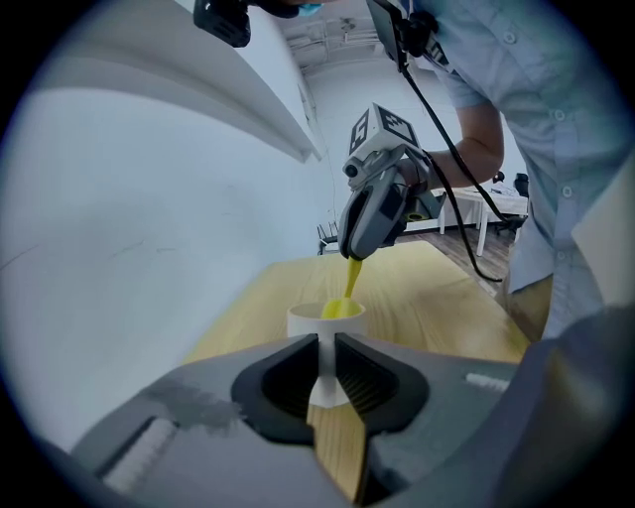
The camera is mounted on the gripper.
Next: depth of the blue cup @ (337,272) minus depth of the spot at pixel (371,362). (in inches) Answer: I don't see any blue cup in this image.
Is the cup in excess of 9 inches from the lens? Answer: No
